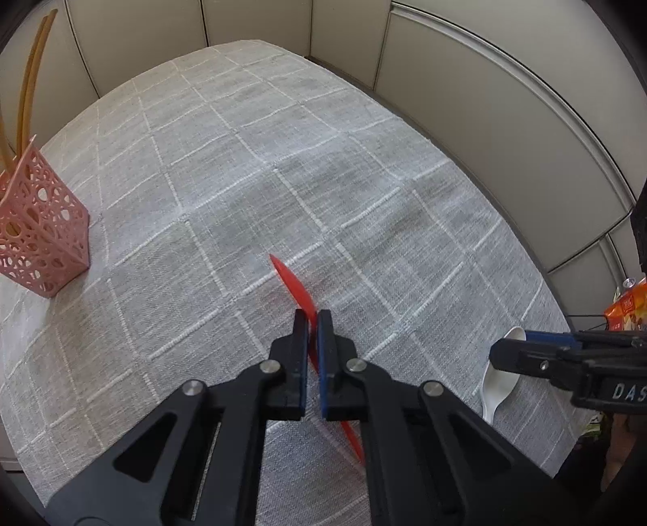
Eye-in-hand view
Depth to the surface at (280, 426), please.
about 10.4 cm
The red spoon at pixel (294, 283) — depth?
about 13.1 cm
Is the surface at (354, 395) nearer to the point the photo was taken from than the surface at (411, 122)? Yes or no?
yes
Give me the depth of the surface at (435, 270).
about 14.3 cm
